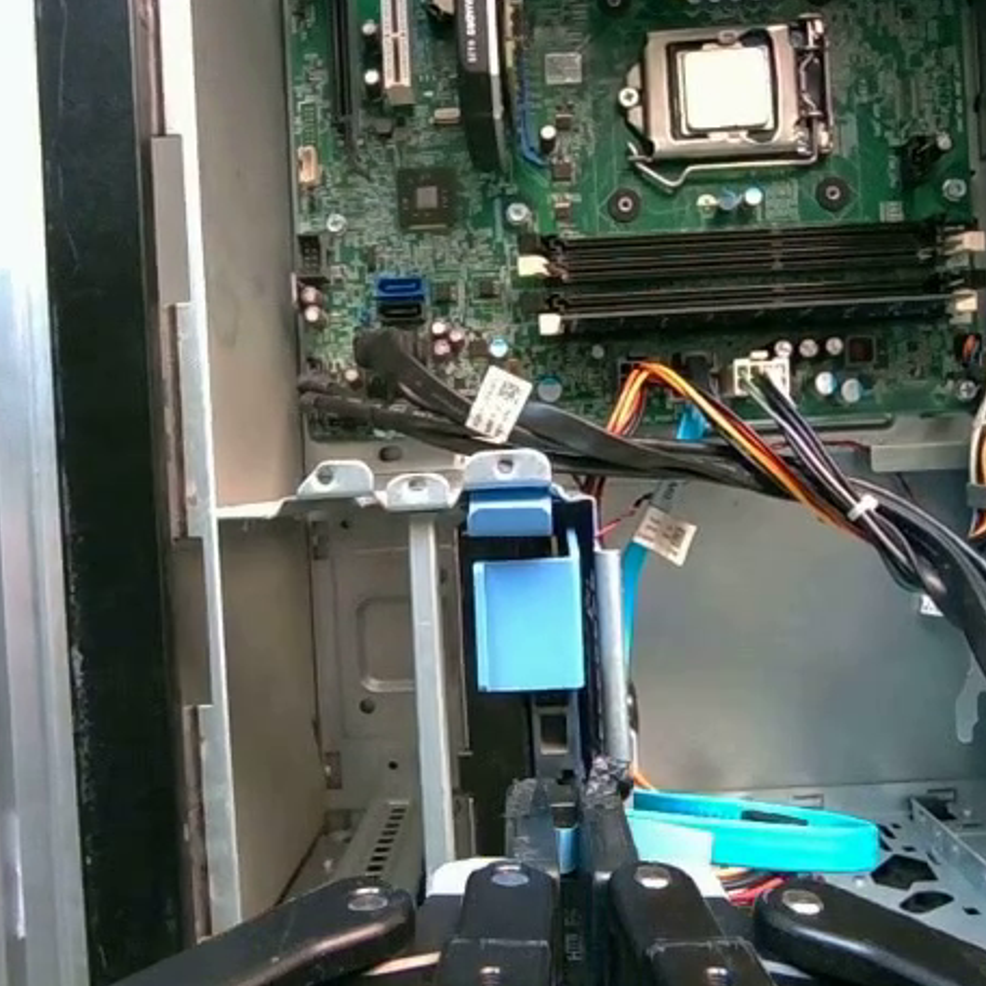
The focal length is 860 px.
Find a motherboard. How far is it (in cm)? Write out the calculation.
Location: (582, 165)
Edges: (295, 189), (971, 189)
Span in the image = 971 - 295 = 676 px
Physical span ≈ 24.3 cm
Depth = focal length × physical span / span in the image = 860 × 24.3 / 676 = 30.9 cm
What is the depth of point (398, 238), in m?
0.31
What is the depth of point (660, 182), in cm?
30.5
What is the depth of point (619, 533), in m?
0.27
